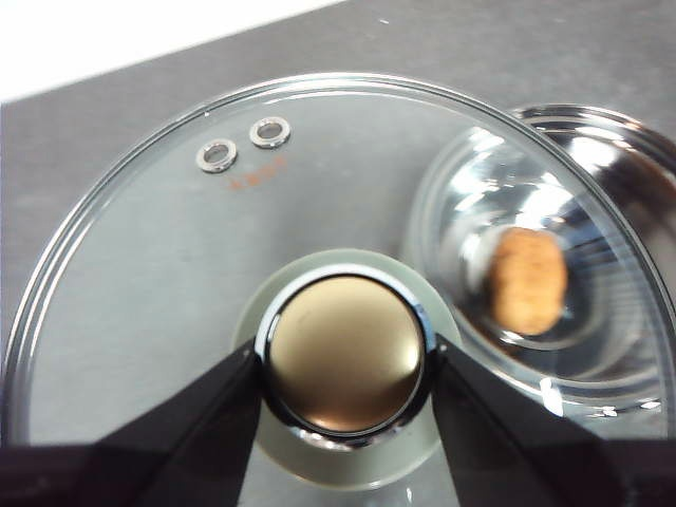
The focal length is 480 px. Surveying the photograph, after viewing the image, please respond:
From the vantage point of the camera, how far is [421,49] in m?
0.61

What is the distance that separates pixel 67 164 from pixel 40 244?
0.10 m

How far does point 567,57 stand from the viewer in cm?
58.9

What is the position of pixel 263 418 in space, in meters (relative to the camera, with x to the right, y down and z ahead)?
(-0.021, 0.041, 0.120)

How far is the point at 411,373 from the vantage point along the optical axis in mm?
108

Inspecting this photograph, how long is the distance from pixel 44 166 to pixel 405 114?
426 millimetres

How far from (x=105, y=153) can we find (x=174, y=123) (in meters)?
0.46

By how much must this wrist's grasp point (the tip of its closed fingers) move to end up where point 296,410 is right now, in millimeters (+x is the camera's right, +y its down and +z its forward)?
(-11, 8, -26)

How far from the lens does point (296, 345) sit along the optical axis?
0.11m

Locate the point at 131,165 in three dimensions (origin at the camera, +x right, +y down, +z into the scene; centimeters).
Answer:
(-7.7, -3.2, 17.3)

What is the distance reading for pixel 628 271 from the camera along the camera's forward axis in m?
0.17

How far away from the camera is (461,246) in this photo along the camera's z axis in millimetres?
414

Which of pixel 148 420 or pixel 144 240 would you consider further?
pixel 144 240

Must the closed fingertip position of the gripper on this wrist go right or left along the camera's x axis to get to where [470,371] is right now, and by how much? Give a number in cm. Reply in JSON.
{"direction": "right", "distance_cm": 2.7}

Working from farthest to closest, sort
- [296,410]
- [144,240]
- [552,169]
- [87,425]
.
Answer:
1. [144,240]
2. [87,425]
3. [552,169]
4. [296,410]

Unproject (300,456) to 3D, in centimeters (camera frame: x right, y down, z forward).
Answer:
(-1.1, 5.0, 11.8)

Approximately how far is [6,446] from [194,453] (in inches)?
4.12

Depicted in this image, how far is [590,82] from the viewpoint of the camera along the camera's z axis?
1.879ft

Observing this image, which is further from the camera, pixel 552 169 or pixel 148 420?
pixel 552 169

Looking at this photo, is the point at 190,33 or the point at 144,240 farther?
the point at 190,33

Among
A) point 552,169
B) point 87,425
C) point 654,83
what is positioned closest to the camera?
point 552,169

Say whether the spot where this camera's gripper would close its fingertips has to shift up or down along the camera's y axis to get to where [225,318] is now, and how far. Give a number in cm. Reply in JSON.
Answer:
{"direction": "down", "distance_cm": 3.3}

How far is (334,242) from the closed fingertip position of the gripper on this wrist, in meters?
0.33

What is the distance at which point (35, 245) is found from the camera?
1.744 feet

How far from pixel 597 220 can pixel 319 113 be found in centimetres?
36.9

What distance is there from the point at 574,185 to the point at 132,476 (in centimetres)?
17.3

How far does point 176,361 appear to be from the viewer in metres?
0.43
